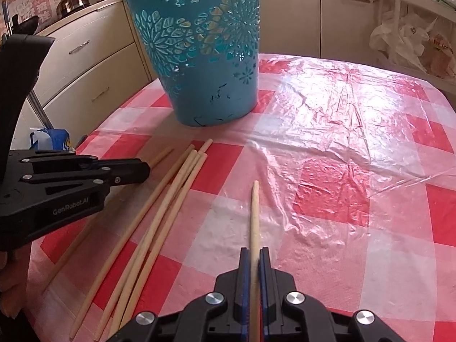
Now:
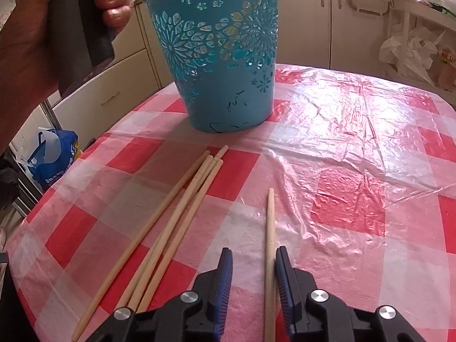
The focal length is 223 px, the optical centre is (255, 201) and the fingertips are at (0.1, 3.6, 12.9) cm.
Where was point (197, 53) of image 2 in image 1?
[178, 49]
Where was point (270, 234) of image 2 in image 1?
[254, 228]
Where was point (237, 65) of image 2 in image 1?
[218, 59]
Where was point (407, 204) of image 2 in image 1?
[393, 193]
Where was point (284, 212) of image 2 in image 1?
[266, 204]
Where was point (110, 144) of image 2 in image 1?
[99, 142]
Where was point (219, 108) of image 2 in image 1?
[202, 102]
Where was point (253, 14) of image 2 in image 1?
[233, 7]
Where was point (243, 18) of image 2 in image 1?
[222, 12]
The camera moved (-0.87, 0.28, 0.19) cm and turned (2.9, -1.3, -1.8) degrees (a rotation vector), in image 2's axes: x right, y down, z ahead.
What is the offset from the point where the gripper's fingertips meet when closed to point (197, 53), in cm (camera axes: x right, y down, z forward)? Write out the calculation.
Same point in image 1: (178, 49)
Lens distortion: too large to triangulate
Depth by eye ≈ 15.0 cm
Right of the camera ≈ -4.8 cm
Down from the camera ≈ -12.2 cm
From the fingertips = (right, down, depth) - fingertips = (-4.8, -12.2, 15.0) - (0.1, 3.6, 12.9) = (-4.9, -15.8, 2.1) cm
Between the fingers? no
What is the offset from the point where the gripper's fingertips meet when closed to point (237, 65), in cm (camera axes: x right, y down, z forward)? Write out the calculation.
Same point in image 1: (218, 59)
Lens distortion: too large to triangulate
Depth by eye ≈ 16.5 cm
Right of the camera ≈ -1.5 cm
Down from the camera ≈ -11.6 cm
From the fingertips = (right, down, depth) - fingertips = (-1.5, -11.6, 16.5) - (0.1, 3.6, 12.9) = (-1.6, -15.2, 3.6) cm
Between the fingers? no
